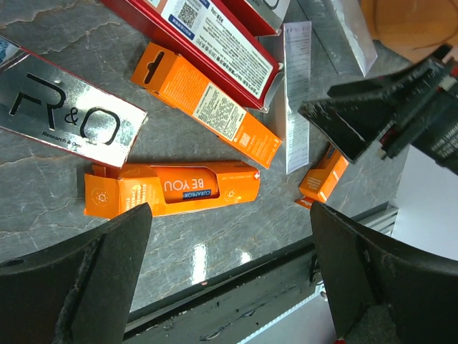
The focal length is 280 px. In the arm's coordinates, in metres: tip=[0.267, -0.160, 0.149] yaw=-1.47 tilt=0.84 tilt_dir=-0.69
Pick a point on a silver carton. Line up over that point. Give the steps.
Silver carton: at (50, 107)
Spot straight below the gripper: (133, 154)
Error right in the image ≈ -0.061 m
Error up in the image ≈ 0.049 m
Image right, in the arm's axes = (cos(yaw), sin(yaw)) = (cos(-1.47), sin(-1.47)) = (0.101, -0.995)
Image up, in the arm's axes = (-sin(yaw), cos(yaw)) = (0.995, 0.101)
Move = error right × image right + error up × image up = -0.061 × (0.101, -0.995) + 0.049 × (0.995, 0.101) = (0.043, 0.066) m
Target = tip + move = (0.267, -0.160) + (0.043, 0.066) = (0.310, -0.094) m
Distance to move = √(0.043² + 0.066²) = 0.079 m
Lined up before moving (within 0.02 m)? 0.079 ≥ 0.02, so no
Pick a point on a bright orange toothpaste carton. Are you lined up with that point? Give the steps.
Bright orange toothpaste carton: at (320, 180)
Spot straight below the gripper: (133, 154)
Error right in the image ≈ 0.262 m
Error up in the image ≈ -0.081 m
Image right, in the arm's axes = (cos(yaw), sin(yaw)) = (cos(-1.47), sin(-1.47)) = (0.101, -0.995)
Image up, in the arm's axes = (-sin(yaw), cos(yaw)) = (0.995, 0.101)
Move = error right × image right + error up × image up = 0.262 × (0.101, -0.995) + (-0.081) × (0.995, 0.101) = (-0.054, -0.269) m
Target = tip + move = (0.267, -0.160) + (-0.054, -0.269) = (0.213, -0.429) m
Distance to move = √((-0.054)² + (-0.269)²) = 0.274 m
Lined up (within 0.02 m)? 0.274 ≥ 0.02, so no
